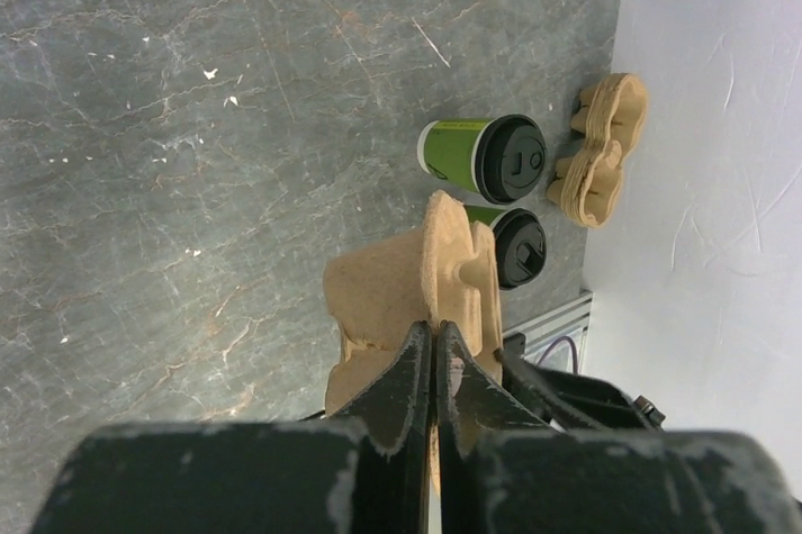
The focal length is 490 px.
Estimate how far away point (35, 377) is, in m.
0.353
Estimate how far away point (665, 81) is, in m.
0.734
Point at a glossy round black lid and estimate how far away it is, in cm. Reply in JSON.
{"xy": [514, 157], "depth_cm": 46.3}
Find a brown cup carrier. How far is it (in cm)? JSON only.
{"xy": [583, 190], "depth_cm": 66.1}
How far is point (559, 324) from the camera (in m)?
0.865
